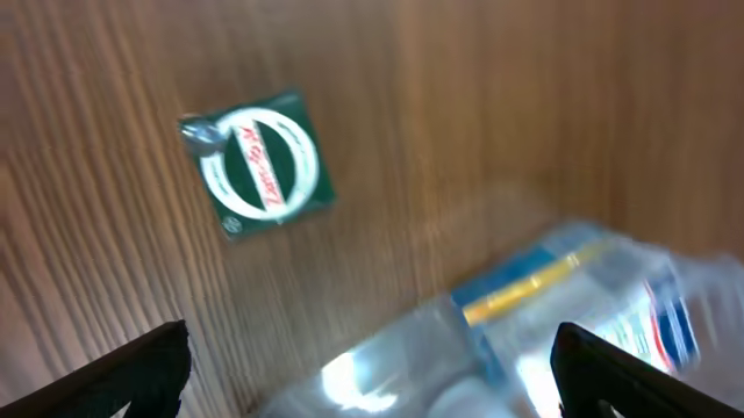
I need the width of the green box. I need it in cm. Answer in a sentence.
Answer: The green box has a width of 6.0 centimetres.
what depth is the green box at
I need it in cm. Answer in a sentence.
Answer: The depth of the green box is 19.1 centimetres.
